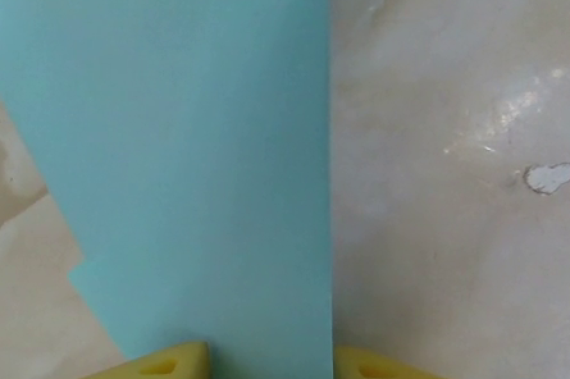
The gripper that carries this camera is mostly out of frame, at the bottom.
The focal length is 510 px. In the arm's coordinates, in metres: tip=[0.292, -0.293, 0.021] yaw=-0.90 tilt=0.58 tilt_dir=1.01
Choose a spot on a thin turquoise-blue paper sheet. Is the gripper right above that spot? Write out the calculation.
Thin turquoise-blue paper sheet: pixel (141, 13)
Going straight down, the gripper lands at: (270, 367)
Error right in the image ≈ -0.029 m
Error up in the image ≈ 0.074 m
Image right, in the arm's axes = (cos(yaw), sin(yaw)) = (cos(-0.90), sin(-0.90)) = (0.622, -0.783)
Image up, in the arm's axes = (-sin(yaw), cos(yaw)) = (0.783, 0.622)
Move = error right * image right + error up * image up = -0.029 * (0.622, -0.783) + 0.074 * (0.783, 0.622) = (0.040, 0.069) m
Goal = tip + move = (0.292, -0.293) + (0.040, 0.069) = (0.332, -0.224) m
Length of the move = sqrt(0.040^2 + 0.069^2) = 0.080 m
Lined up (within 0.02 m)? 0.080 >= 0.02, so no
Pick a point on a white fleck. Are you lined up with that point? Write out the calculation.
White fleck: pixel (543, 179)
Going straight down, the gripper lands at: (270, 367)
Error right in the image ≈ 0.051 m
Error up in the image ≈ 0.036 m
Image right, in the arm's axes = (cos(yaw), sin(yaw)) = (cos(-0.90), sin(-0.90)) = (0.622, -0.783)
Image up, in the arm's axes = (-sin(yaw), cos(yaw)) = (0.783, 0.622)
Move = error right * image right + error up * image up = 0.051 * (0.622, -0.783) + 0.036 * (0.783, 0.622) = (0.060, -0.018) m
Goal = tip + move = (0.292, -0.293) + (0.060, -0.018) = (0.352, -0.311) m
Length of the move = sqrt(0.060^2 + (-0.018)^2) = 0.063 m
Lined up (within 0.02 m)? 0.063 >= 0.02, so no
